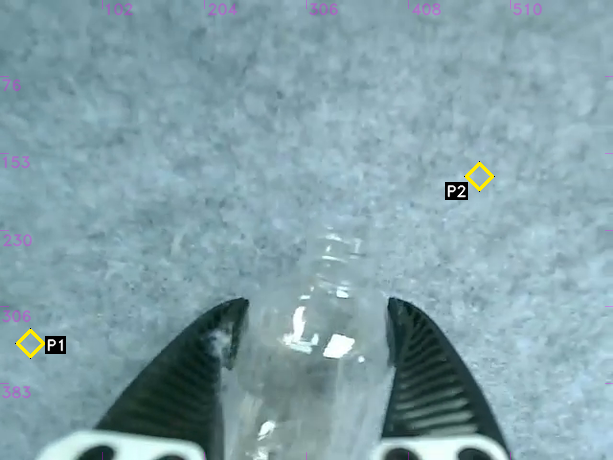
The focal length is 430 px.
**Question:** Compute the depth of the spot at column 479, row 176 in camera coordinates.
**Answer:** 11.9 cm

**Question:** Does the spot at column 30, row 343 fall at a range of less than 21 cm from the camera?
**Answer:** yep

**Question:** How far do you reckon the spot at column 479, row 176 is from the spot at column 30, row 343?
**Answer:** 14.5 cm

